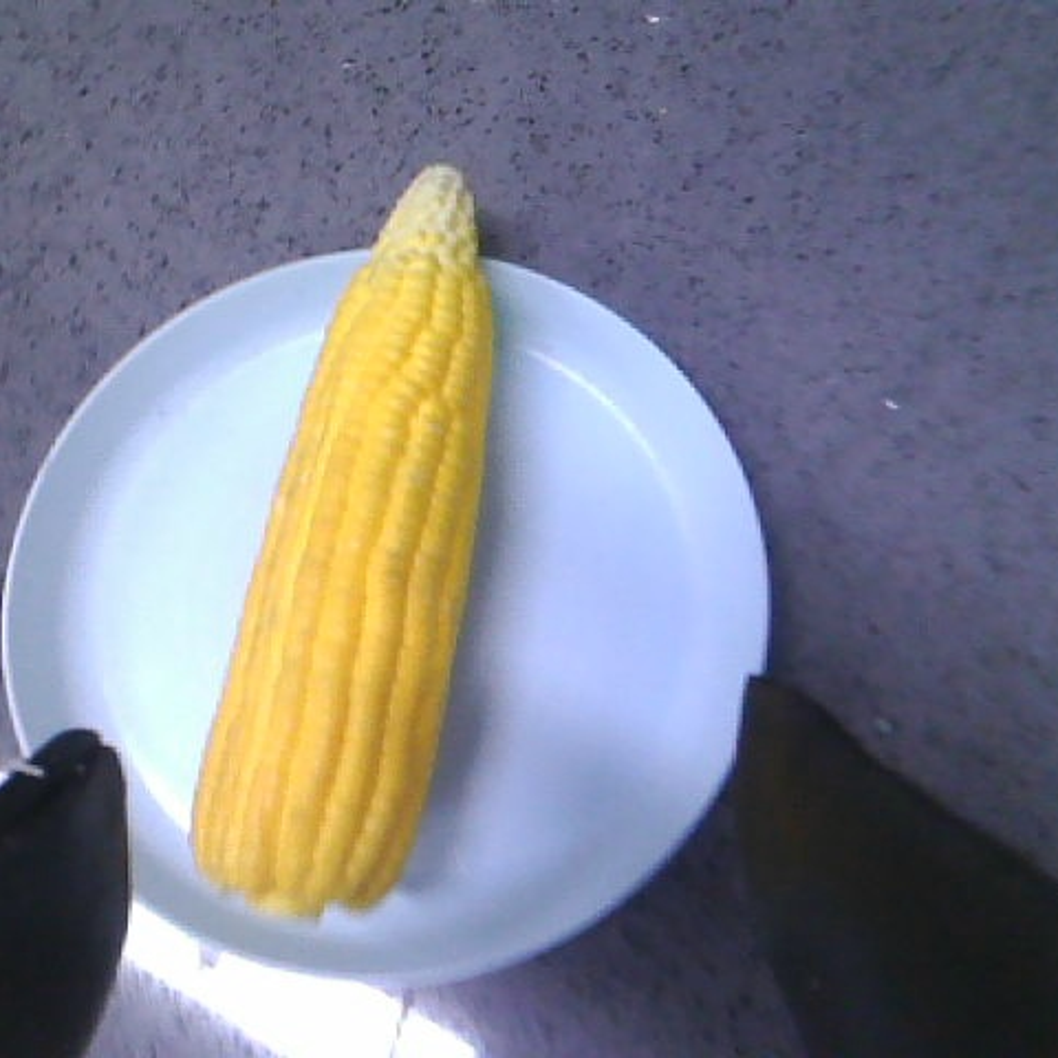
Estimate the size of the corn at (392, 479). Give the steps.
True size ≈ 17.1 cm
Opposite edges: (279, 914), (467, 193)
Apparent size = √((467 - 279)² + (914 - 193)²) = 745 px
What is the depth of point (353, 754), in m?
0.22
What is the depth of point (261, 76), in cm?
32.7
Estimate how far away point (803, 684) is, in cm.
26.3
